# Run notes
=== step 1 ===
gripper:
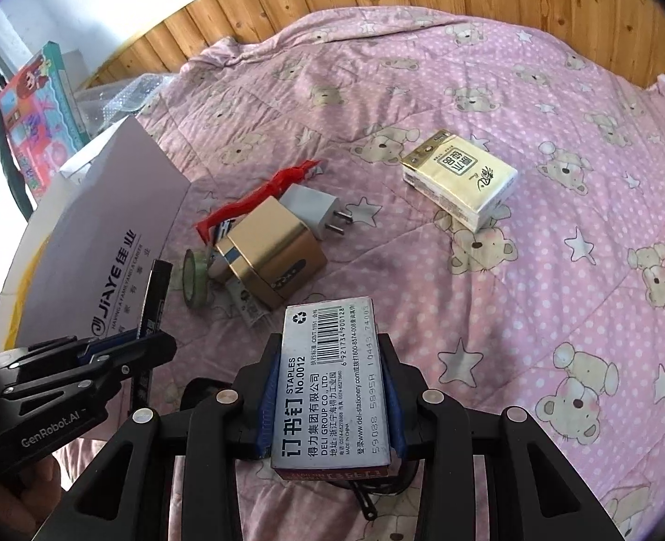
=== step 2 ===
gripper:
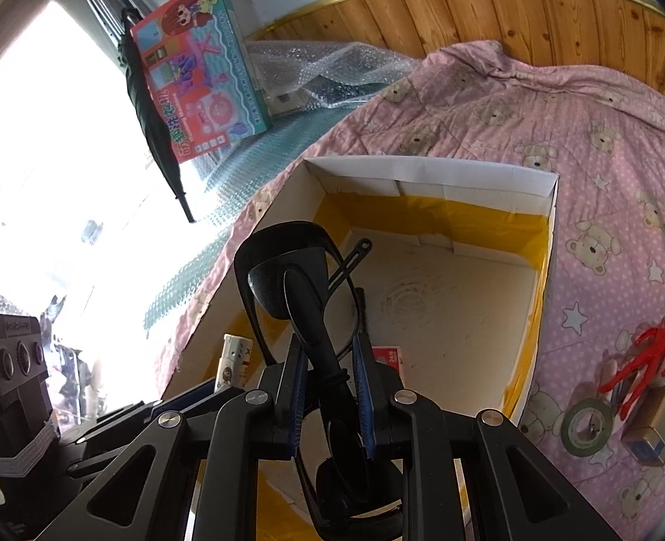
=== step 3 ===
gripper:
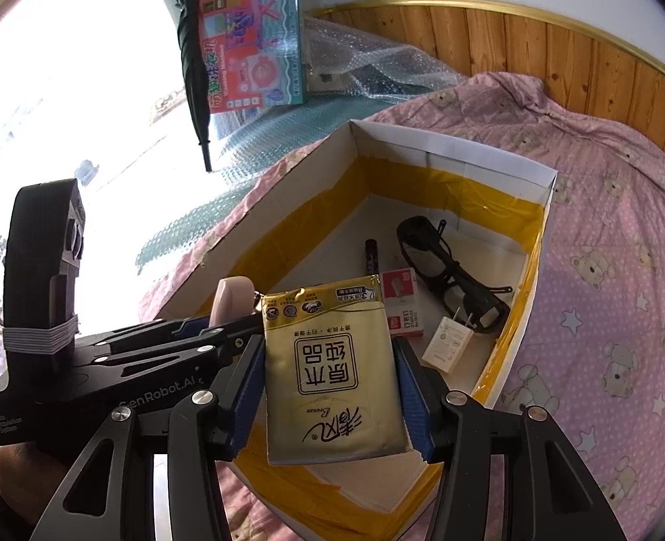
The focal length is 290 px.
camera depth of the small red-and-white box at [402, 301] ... 0.267 m.
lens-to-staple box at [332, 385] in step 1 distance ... 0.091 m.
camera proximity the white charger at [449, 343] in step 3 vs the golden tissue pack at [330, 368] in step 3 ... The golden tissue pack.
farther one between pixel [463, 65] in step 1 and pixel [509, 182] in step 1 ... Pixel [463, 65] in step 1.
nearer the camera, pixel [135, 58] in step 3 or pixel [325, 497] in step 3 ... Pixel [325, 497] in step 3.
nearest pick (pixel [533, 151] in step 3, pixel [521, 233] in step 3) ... Pixel [521, 233] in step 3.
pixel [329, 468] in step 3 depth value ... 0.207 m.
